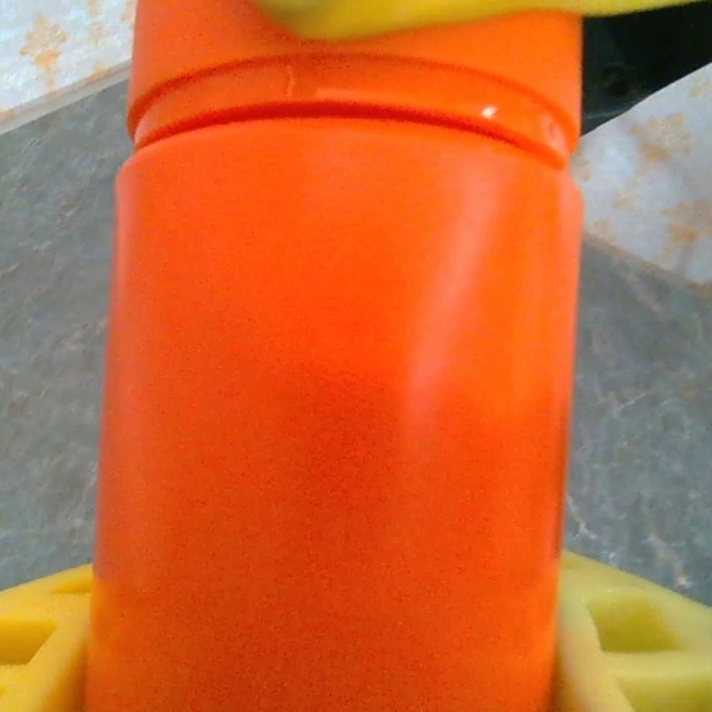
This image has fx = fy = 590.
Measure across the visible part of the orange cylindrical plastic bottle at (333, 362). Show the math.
Real span ≈ 4.7 cm
Opposite edges: (109, 349), (569, 377)
Span in pixels = √((569 − 109)² + (377 − 349)²) = 461 px
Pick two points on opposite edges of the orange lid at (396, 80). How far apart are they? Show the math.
Real span ≈ 4.4 cm
Opposite edges: (133, 69), (579, 88)
Span in pixels = √((579 − 133)² + (88 − 69)²) = 446 px
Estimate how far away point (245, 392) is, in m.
0.051
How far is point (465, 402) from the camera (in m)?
0.052
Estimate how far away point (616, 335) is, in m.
0.508
